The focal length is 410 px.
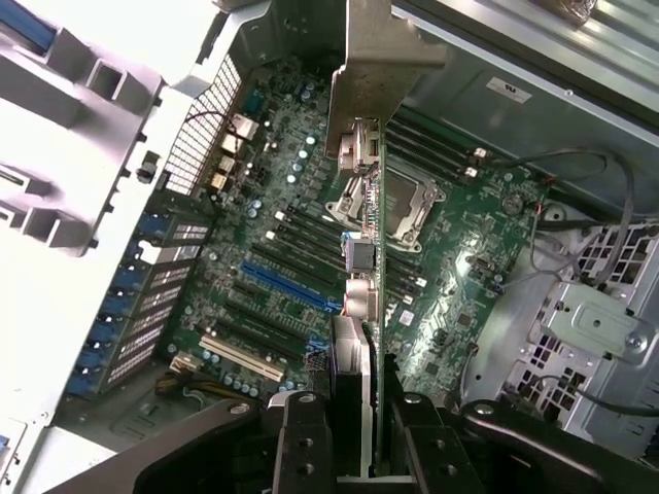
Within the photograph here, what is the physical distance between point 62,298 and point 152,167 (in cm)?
25.5

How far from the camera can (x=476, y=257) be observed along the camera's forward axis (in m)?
0.397

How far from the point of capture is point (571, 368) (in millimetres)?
351

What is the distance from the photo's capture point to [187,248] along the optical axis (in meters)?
0.350

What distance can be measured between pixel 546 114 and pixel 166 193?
0.934ft

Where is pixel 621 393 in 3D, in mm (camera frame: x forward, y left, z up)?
(327, -239, -116)

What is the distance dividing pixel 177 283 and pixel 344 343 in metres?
0.277

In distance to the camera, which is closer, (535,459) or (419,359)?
(535,459)

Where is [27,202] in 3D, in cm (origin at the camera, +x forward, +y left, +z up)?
(39.9, 30.0, 5.0)

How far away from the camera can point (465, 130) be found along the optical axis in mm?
385

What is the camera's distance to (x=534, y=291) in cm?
41.1

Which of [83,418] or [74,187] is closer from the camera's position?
[83,418]

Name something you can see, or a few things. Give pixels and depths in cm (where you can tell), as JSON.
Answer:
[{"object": "gpu", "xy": [370, 258], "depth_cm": 13.4}, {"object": "bracket", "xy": [376, 72]}, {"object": "green motherboard", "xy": [269, 237], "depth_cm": 37.5}]

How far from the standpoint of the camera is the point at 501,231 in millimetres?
397

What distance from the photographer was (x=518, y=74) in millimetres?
248

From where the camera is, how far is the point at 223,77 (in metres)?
0.307

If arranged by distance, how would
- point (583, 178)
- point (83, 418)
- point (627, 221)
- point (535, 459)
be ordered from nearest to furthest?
point (535, 459)
point (83, 418)
point (627, 221)
point (583, 178)

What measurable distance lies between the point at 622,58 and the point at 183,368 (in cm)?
53.7
